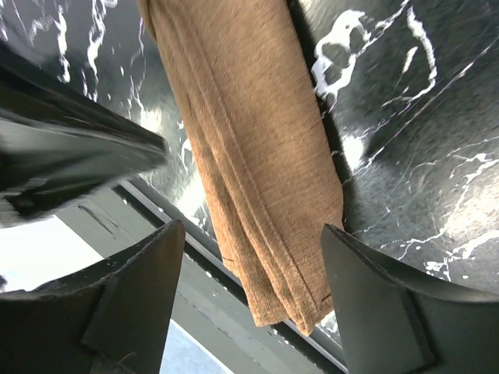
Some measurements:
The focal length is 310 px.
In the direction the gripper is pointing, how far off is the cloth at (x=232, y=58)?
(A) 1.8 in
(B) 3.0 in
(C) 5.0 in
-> (B) 3.0 in
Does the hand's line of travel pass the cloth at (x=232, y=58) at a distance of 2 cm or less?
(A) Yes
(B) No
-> (B) No
